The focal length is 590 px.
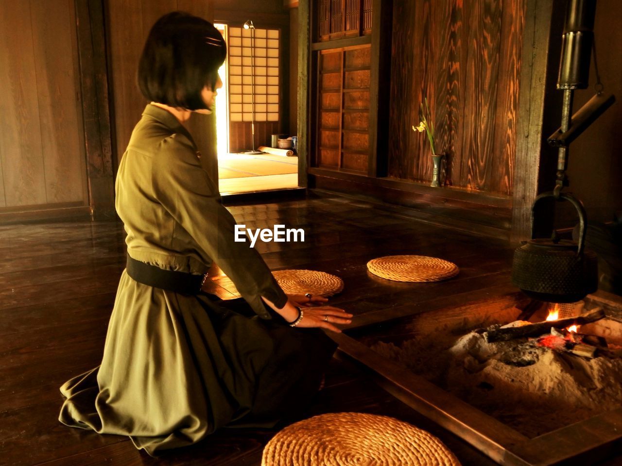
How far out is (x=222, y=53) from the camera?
151cm

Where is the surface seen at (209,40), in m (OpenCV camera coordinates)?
(-0.25, -0.48, 1.46)

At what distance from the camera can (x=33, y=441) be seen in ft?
5.31

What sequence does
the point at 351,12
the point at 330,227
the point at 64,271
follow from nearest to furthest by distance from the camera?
the point at 64,271 → the point at 330,227 → the point at 351,12

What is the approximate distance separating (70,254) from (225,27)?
7.42m

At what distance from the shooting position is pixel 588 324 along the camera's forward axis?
8.22 ft

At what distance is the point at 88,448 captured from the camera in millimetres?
1586

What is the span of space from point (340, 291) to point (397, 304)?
1.01 feet

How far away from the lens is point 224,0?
390 inches

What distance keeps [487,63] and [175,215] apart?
348cm

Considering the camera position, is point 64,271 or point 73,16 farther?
point 73,16

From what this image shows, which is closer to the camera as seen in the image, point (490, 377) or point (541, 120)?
point (490, 377)

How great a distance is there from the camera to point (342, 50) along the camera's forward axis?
5.73 meters

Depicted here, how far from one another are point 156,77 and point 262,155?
28.5 feet

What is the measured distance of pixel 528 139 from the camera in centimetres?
387

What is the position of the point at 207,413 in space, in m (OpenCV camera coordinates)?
(-0.28, 0.49, 1.59)

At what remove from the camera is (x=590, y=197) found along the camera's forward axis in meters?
4.23

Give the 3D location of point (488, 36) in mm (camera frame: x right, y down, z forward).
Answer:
(1291, -1436, 4289)

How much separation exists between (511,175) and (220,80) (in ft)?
10.4

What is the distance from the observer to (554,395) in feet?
6.51

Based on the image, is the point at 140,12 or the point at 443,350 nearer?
the point at 443,350

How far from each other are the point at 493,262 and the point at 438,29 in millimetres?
2167

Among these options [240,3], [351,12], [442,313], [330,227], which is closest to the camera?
[442,313]
